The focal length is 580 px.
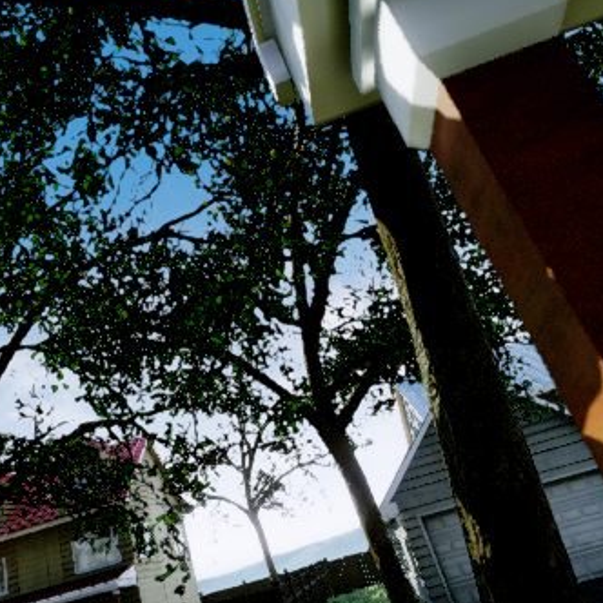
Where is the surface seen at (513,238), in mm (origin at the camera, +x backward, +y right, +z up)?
(-639, 207, 65)

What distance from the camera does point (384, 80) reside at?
82cm

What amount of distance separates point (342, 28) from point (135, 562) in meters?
24.7

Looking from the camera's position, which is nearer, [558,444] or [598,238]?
[598,238]

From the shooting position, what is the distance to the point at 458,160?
71 centimetres

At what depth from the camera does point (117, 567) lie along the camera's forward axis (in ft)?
72.2

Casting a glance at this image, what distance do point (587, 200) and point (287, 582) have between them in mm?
20704

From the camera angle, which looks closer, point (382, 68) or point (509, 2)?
point (509, 2)

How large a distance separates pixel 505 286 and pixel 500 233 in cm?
7

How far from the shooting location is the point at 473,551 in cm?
475

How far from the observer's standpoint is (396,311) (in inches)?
448

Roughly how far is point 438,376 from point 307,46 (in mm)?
4510

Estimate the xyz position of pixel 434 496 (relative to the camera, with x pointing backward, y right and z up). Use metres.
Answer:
(-17.35, 3.55, -5.50)

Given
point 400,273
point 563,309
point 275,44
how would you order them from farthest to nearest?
point 400,273 → point 275,44 → point 563,309

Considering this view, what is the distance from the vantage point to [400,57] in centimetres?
72

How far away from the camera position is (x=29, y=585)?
21992 mm

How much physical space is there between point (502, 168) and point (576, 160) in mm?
66

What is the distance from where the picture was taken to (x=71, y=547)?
22406mm

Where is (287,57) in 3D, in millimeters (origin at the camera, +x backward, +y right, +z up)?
(-1000, -32, 419)

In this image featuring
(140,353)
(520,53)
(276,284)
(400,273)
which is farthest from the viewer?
(140,353)

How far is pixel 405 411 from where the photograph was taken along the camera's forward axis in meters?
32.7

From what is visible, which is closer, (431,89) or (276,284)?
(431,89)

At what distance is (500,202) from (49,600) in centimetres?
2402
